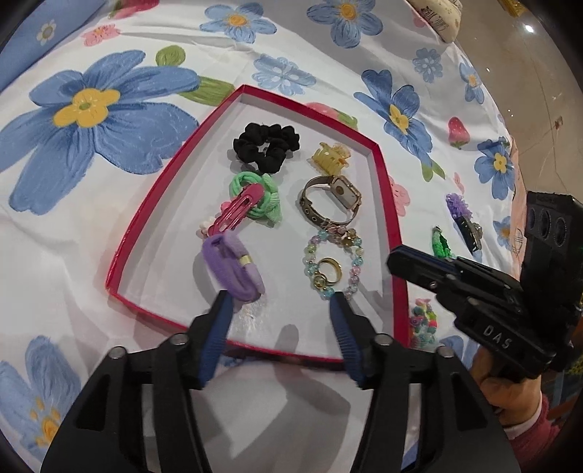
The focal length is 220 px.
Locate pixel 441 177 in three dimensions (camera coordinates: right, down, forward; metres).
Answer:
(0.422, -0.164, 0.464)

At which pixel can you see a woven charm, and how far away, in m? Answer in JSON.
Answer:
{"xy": [441, 243], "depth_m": 0.288}

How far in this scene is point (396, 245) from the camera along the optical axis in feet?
0.652

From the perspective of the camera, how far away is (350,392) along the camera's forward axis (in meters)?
0.119

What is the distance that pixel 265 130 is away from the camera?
0.708 ft

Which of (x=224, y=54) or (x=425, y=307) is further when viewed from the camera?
(x=224, y=54)

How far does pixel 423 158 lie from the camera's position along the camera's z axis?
433 millimetres

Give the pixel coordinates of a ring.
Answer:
(330, 273)

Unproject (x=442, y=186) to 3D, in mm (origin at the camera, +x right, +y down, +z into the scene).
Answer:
(386, -125, 425)

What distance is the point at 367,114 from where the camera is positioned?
362 millimetres

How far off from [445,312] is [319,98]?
378mm

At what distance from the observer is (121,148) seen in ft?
0.478

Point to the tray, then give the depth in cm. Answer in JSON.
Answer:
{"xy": [386, 188], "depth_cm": 24.2}

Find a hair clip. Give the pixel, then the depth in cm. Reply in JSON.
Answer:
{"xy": [238, 213], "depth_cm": 16.6}

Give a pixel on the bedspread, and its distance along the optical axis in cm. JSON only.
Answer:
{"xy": [110, 225], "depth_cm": 12.1}

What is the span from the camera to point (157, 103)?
0.182 meters

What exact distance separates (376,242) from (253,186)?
0.140 meters

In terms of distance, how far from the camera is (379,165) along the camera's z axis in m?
0.268

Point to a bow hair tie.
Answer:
[237,269]

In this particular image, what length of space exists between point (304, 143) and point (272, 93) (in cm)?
8.6

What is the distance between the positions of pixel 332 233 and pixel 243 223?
80mm

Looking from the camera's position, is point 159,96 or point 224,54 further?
point 224,54

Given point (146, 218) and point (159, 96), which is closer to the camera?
point (146, 218)
